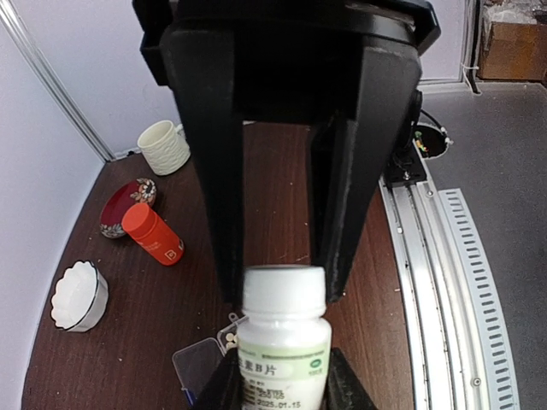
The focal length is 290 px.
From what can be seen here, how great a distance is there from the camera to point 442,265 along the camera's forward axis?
0.333 meters

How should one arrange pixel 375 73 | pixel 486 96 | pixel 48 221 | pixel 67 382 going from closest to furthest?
pixel 375 73 < pixel 67 382 < pixel 486 96 < pixel 48 221

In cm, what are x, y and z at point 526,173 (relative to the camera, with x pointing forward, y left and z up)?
(36.7, -42.1, 6.8)

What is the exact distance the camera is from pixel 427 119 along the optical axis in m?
0.496

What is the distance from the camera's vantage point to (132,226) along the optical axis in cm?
37.1

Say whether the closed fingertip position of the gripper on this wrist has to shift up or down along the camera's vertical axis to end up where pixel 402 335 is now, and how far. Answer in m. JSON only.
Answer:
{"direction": "down", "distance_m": 0.091}

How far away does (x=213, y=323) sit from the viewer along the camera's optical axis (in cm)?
37.1

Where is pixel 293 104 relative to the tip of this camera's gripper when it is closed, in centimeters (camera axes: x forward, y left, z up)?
(1.7, -0.4, 9.7)

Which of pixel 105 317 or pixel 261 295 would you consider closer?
pixel 261 295

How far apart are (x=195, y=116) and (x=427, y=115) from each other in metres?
0.549

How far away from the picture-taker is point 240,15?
0.062 metres

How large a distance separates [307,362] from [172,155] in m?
0.575

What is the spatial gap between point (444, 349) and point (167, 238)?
0.410 metres

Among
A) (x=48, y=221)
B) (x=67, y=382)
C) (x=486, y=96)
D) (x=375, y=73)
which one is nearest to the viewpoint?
(x=375, y=73)

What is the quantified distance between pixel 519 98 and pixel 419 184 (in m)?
0.409

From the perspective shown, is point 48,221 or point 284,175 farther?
point 48,221

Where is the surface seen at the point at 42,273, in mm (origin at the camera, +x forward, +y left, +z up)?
(502, 558, -140)

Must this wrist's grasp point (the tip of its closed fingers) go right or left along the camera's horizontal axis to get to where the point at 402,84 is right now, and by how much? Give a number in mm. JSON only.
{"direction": "right", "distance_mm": 32}

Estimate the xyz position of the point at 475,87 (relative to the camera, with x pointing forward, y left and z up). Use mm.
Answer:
(519, -450, 292)

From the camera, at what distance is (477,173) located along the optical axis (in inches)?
15.59

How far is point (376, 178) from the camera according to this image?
2.99 inches

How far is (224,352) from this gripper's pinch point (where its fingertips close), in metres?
0.276

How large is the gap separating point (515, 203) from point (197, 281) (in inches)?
20.08

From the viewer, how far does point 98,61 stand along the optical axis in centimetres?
54.1

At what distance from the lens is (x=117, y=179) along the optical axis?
25.90 inches

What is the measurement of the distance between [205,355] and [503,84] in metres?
0.843
